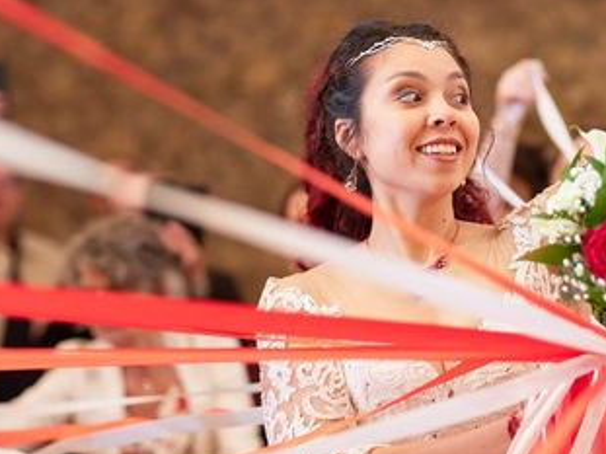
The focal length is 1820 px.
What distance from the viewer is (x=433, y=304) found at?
116 inches

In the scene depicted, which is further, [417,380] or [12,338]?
[12,338]

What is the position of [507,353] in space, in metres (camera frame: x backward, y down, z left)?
(-2.61, 0.18, -0.29)

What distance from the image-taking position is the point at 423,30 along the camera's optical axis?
3.12m

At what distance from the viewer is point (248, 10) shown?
29.4ft

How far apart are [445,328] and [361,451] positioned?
276 millimetres

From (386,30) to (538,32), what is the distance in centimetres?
588

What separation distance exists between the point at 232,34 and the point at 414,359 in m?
6.44

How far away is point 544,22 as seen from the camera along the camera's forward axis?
8.89 metres

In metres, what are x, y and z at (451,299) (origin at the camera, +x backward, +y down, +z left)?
(-2.53, 0.10, -0.21)

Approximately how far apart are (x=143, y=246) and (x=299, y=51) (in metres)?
4.13

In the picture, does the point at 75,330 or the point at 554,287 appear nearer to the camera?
the point at 554,287

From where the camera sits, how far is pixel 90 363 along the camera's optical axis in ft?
8.61

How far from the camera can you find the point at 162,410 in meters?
4.66

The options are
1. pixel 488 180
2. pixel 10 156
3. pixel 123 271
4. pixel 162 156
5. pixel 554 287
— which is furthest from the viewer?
pixel 162 156

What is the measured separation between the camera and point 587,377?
264 centimetres

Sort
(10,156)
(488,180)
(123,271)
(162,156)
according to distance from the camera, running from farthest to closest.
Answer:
(162,156)
(123,271)
(488,180)
(10,156)

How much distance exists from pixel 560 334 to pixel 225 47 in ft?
21.3

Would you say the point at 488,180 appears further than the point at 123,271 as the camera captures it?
No

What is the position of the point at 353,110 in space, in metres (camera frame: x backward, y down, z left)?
(-3.09, -0.20, -0.09)

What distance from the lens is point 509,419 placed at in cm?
262

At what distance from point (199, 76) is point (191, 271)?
3.57 m

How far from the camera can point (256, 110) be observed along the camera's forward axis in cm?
897
